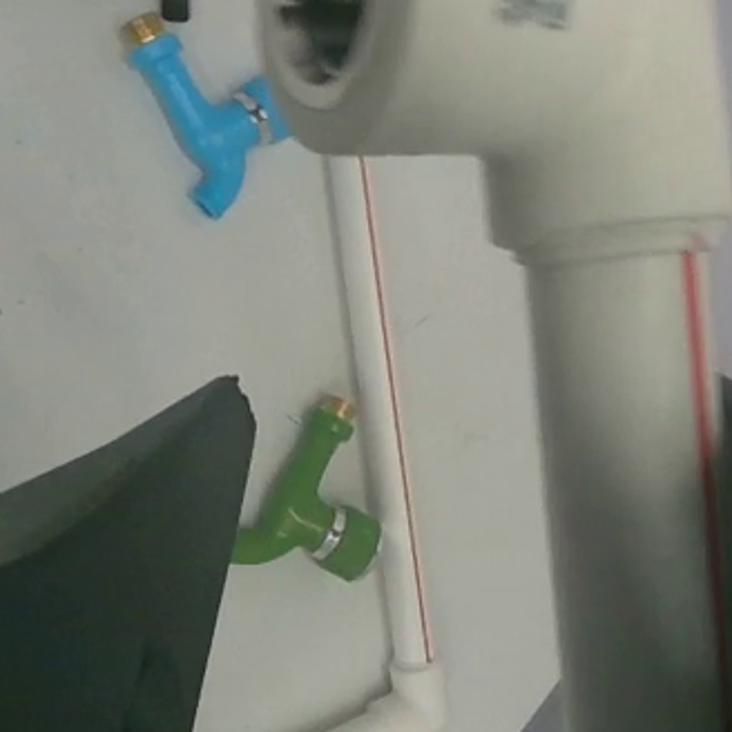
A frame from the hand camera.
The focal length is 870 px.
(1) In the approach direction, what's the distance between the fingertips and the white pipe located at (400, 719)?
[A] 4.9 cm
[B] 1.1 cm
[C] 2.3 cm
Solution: [A]
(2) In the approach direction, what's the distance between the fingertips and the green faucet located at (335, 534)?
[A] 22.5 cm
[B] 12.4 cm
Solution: [B]
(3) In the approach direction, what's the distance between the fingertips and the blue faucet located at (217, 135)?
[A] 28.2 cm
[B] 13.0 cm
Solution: [A]
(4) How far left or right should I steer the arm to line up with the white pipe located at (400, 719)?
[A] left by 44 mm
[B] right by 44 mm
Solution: [A]
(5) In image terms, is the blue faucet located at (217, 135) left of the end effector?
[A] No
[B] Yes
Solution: [B]
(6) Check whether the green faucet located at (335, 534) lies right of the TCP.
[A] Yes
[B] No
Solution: [B]
